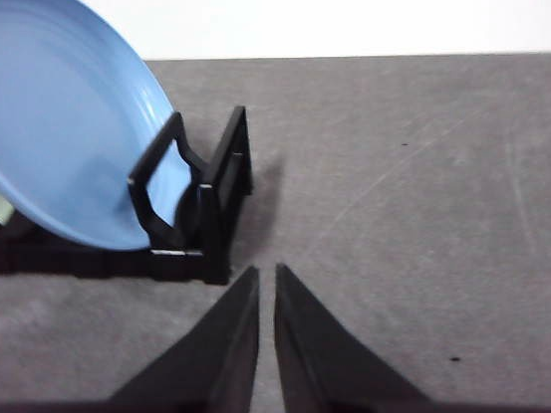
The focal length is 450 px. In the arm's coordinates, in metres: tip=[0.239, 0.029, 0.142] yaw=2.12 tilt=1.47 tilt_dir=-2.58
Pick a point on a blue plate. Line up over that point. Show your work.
Blue plate: at (55, 104)
Spot straight below the gripper: below the picture
Gap right in the picture: about -0.149 m
Gap up in the picture: about 0.207 m
Picture right, in the arm's axes = (cos(yaw), sin(yaw)) = (cos(2.12), sin(2.12)) = (-0.522, 0.853)
Picture up, in the arm's axes = (-sin(yaw), cos(yaw)) = (-0.853, -0.522)
Move = gap right * picture right + gap up * picture up = -0.149 * (-0.522, 0.853) + 0.207 * (-0.853, -0.522) = (-0.099, -0.235) m
Goal = tip + move = (0.239, 0.029) + (-0.099, -0.235) = (0.140, -0.206) m
Distance to move = sqrt((-0.099)^2 + (-0.235)^2) = 0.255 m
Lined up to begin with (within 0.02 m)? 0.255 >= 0.02, so no
